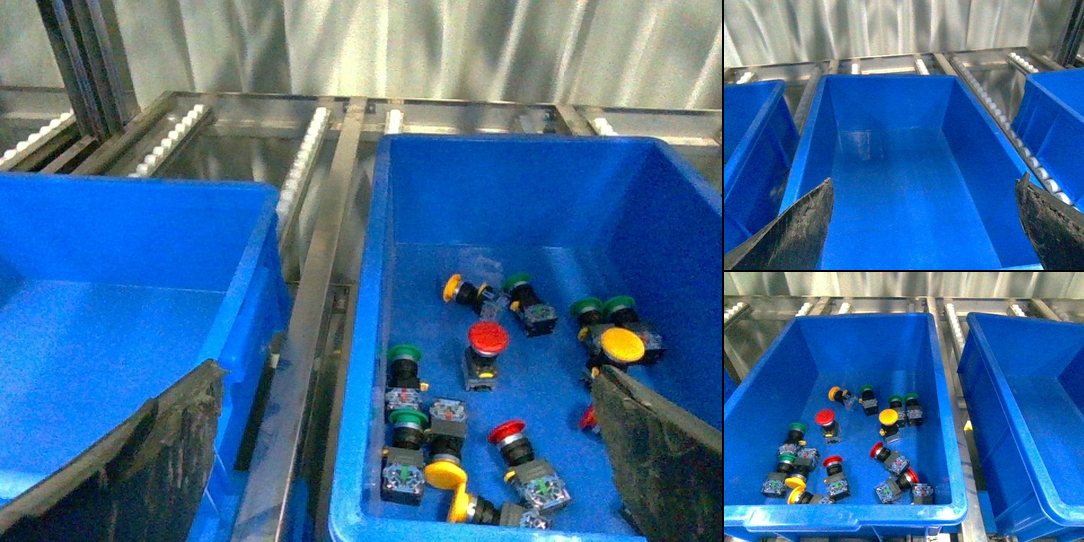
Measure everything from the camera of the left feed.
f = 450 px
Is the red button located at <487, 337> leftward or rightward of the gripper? Right
